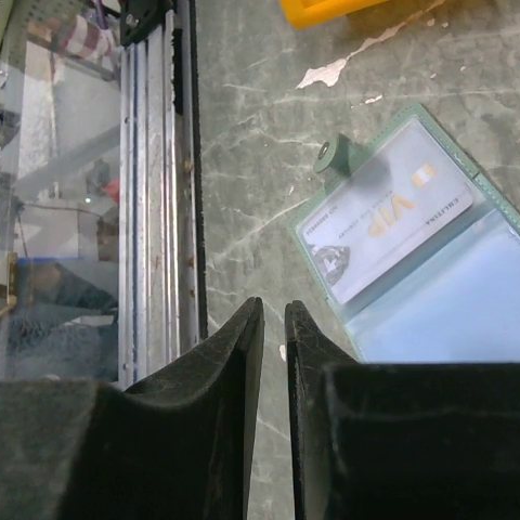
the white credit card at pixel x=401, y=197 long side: 3.7 inches
